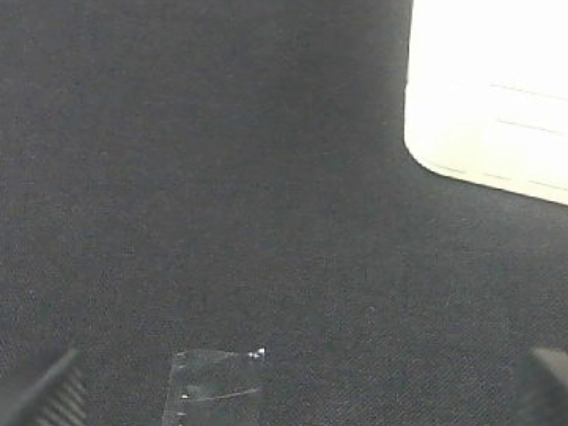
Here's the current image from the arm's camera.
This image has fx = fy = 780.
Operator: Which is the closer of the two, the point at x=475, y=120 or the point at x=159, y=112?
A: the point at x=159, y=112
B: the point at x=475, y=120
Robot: B
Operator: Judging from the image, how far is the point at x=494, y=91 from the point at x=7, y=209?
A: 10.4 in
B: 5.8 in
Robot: A
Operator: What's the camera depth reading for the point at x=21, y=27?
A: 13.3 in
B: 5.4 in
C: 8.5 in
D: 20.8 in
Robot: D
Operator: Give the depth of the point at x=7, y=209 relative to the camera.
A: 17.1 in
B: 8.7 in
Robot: A
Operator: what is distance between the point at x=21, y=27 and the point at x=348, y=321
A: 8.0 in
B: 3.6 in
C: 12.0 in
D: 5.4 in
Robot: C
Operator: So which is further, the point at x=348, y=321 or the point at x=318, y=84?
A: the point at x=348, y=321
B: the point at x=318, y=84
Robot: B
